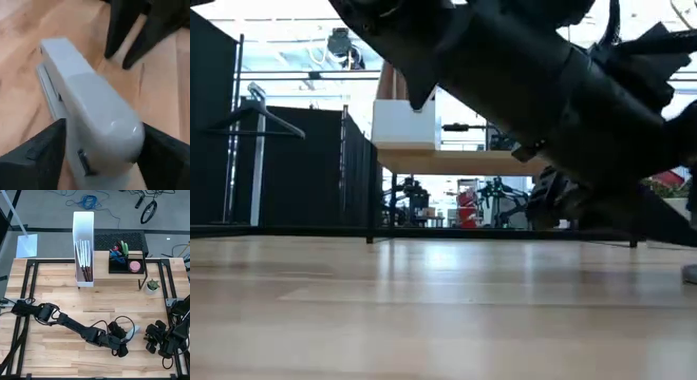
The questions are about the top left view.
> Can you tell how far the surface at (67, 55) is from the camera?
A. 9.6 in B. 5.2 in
B
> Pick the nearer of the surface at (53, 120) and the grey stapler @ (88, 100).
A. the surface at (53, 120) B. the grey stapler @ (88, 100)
B
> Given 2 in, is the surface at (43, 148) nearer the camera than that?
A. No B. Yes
A
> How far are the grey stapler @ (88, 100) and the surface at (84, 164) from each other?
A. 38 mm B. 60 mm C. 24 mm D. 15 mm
A
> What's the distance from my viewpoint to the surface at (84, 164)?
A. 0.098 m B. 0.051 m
A
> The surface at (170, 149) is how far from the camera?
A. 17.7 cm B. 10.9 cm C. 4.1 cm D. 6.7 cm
D
